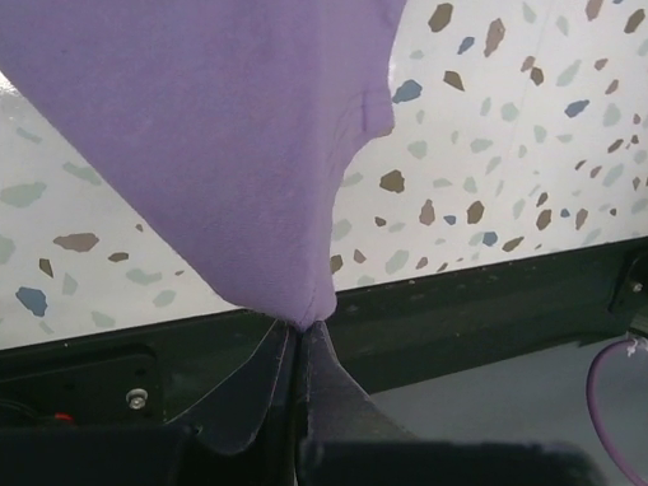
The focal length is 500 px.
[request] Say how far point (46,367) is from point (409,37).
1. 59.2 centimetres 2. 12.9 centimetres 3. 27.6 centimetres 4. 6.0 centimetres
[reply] 3
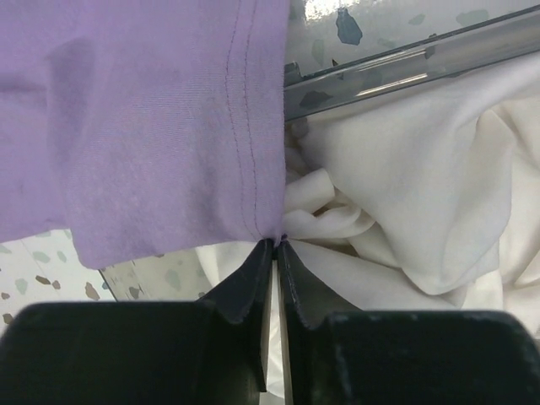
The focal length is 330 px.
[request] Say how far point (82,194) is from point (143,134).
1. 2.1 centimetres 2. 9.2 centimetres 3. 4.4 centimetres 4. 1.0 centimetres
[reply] 3
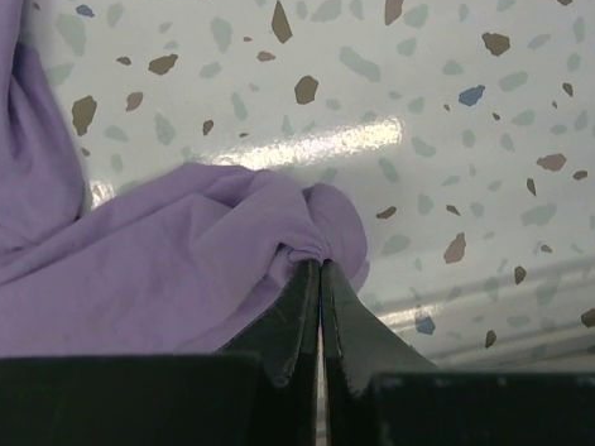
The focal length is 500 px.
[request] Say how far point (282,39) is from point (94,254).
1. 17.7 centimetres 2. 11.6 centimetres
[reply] 1
